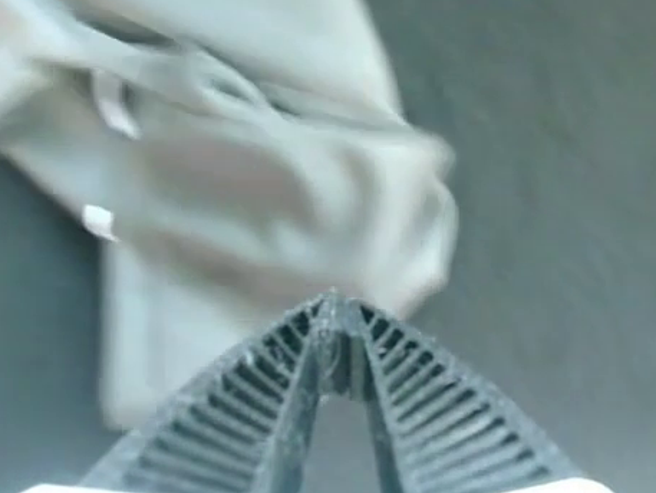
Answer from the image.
Prompt: The point at 267,55 from the point at 428,213, distance, in cm?
Response: 6.4 centimeters

Prompt: Figure out whether the point at 516,253 or the point at 297,352 is nearer the camera.
Response: the point at 297,352

Prompt: need distance the point at 297,352 to the point at 561,322
[cm]
Response: 12.8 centimeters

Prompt: Is the point at 640,78 less than 50 centimeters from the camera? (yes/no)
Response: yes

Prompt: which is nearer, the point at 267,55 or the point at 561,322
Response: the point at 267,55

